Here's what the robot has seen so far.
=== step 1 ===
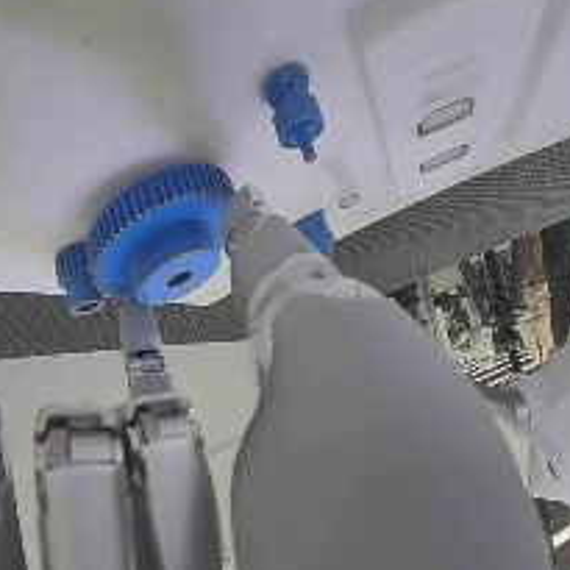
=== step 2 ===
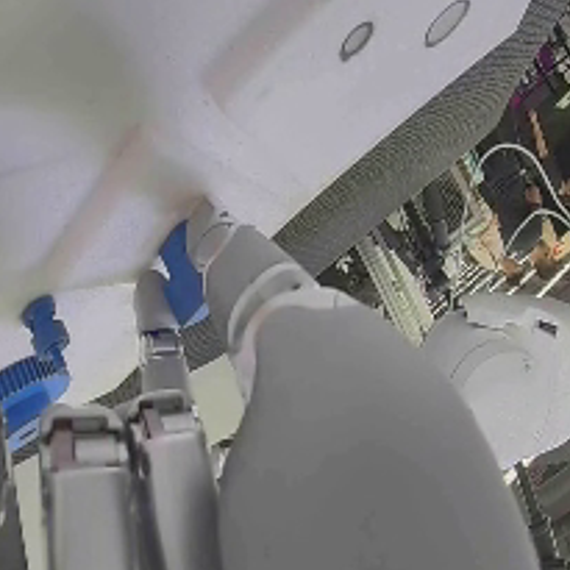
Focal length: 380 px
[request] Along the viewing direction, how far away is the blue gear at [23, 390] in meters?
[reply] 0.141 m
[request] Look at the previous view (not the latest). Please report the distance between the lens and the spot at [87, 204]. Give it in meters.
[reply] 0.124 m
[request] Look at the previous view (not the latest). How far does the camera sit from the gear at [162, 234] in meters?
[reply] 0.132 m
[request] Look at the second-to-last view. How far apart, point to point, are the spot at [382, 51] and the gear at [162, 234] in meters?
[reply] 0.087 m
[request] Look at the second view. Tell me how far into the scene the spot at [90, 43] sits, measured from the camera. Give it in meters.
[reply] 0.063 m
